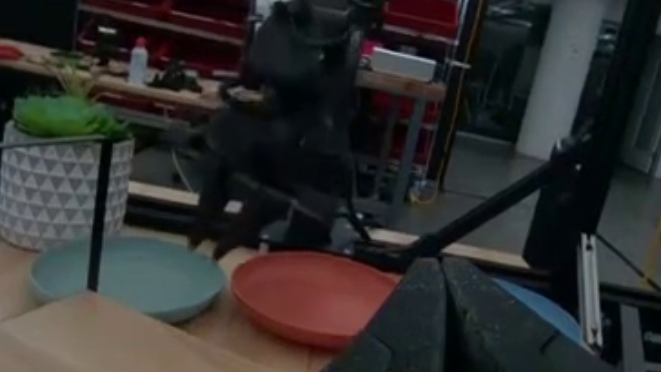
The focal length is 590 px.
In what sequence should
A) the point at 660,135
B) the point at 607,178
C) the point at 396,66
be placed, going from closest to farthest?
the point at 607,178 < the point at 396,66 < the point at 660,135

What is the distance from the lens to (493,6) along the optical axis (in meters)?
4.789

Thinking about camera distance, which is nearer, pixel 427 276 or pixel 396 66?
pixel 427 276

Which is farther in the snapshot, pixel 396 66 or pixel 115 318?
pixel 396 66

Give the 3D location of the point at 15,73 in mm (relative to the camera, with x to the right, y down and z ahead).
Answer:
(-1512, -544, 3013)

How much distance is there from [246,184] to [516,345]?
497mm

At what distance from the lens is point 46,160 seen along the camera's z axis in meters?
0.655

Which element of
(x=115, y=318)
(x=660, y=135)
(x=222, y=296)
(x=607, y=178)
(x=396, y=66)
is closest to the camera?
(x=115, y=318)

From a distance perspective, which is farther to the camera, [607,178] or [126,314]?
[607,178]

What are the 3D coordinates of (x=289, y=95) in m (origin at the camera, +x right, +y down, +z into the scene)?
(-0.034, -0.080, 0.525)

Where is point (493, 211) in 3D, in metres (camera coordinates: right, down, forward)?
(0.227, 0.036, 0.801)

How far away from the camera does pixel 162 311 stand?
56.7 cm

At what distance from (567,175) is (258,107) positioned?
48.4 cm

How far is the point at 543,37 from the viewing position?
4.772 metres

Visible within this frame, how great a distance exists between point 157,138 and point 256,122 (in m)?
3.354

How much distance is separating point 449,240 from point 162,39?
335.9cm

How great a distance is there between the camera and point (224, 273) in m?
0.710

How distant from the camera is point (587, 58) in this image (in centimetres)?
468.4

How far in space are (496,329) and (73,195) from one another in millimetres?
668

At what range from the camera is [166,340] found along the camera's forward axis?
0.461 m

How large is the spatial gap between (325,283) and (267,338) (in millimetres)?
140

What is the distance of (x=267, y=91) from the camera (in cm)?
52.4

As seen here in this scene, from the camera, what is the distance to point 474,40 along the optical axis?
15.710 feet
